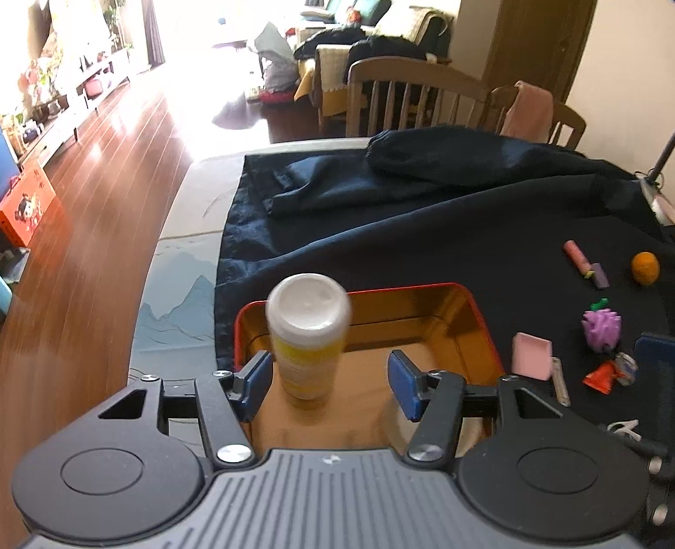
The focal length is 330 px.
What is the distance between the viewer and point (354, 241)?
0.316m

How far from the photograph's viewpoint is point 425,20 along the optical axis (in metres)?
1.487

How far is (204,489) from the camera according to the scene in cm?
4.7

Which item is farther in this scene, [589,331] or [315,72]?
[315,72]

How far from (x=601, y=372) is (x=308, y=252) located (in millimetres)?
351

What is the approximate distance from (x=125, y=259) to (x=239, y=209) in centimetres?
126.9

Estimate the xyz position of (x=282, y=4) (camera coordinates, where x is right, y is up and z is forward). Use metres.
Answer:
(-0.694, 3.564, 3.153)

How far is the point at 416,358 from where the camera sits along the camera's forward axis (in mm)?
280

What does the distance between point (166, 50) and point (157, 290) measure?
4622mm

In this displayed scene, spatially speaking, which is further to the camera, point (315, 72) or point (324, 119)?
point (324, 119)

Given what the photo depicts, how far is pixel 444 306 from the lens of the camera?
0.272 m

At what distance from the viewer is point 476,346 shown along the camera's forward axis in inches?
9.44

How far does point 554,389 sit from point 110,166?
98.89 inches

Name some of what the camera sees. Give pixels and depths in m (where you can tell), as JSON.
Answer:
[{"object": "cylindrical plastic bottle", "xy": [306, 333], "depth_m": 0.167}, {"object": "smooth orange ball", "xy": [646, 268]}, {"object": "pink rectangular block", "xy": [530, 356], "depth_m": 0.280}, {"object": "rectangular metal tin", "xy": [473, 320], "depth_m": 0.243}, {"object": "desk", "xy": [181, 294], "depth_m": 0.305}, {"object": "spiky purple toy", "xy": [601, 329], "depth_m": 0.268}]

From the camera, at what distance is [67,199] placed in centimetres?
155.1

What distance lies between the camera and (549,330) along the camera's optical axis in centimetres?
30.7

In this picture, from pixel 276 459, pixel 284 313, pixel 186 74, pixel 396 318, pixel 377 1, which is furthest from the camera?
pixel 186 74

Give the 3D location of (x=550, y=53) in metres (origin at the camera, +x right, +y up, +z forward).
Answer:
(1.630, 1.683, 1.643)
